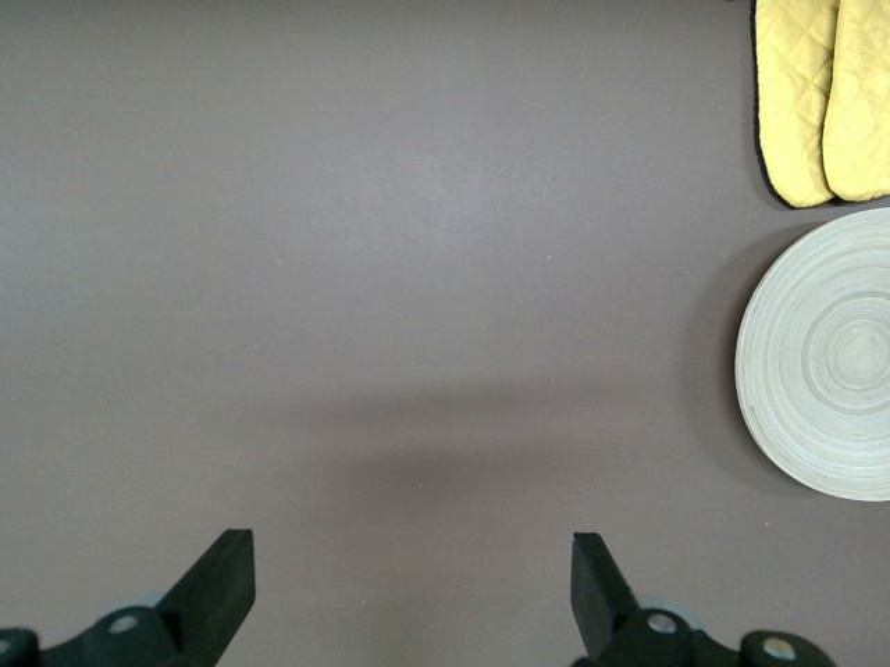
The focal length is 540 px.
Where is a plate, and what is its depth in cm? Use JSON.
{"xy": [814, 334], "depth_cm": 55.2}
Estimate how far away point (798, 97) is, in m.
0.522
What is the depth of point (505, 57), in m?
0.532
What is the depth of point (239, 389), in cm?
56.8
